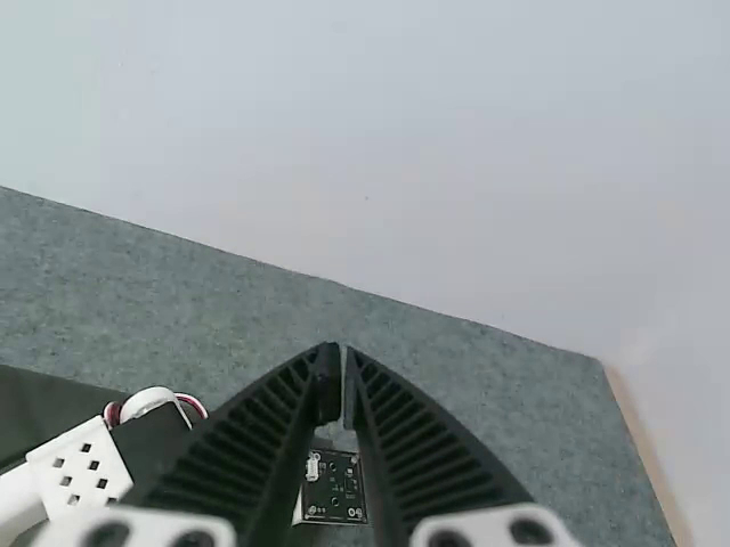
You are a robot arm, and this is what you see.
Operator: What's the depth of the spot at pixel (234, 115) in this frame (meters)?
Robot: 0.499 meters
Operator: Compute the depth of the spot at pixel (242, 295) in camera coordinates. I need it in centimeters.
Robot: 56.6 centimeters
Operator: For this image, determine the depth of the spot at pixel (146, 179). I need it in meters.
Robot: 0.549 meters
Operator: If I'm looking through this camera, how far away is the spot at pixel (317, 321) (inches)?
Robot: 22.7 inches
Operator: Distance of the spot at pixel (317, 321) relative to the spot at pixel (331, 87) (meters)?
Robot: 0.249 meters
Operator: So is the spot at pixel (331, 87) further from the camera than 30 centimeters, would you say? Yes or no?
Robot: yes
